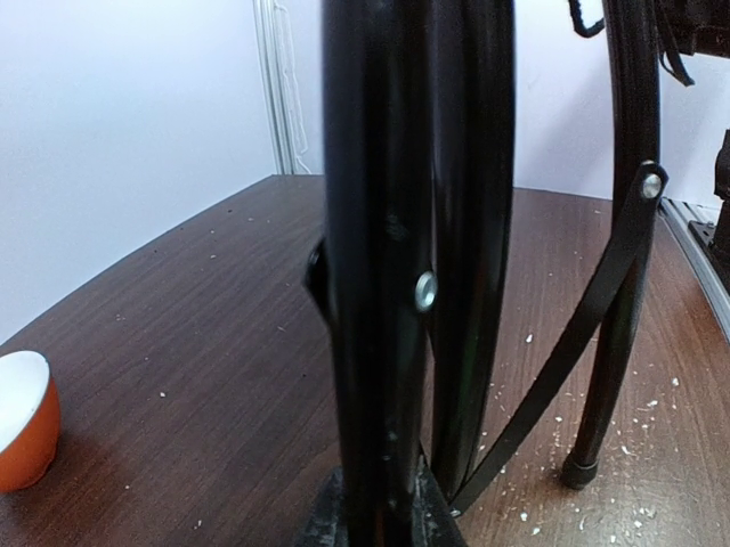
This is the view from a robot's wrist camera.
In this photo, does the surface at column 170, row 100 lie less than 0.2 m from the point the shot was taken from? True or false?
False.
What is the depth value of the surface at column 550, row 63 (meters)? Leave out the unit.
0.486
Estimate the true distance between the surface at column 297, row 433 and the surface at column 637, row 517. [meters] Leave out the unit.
0.196
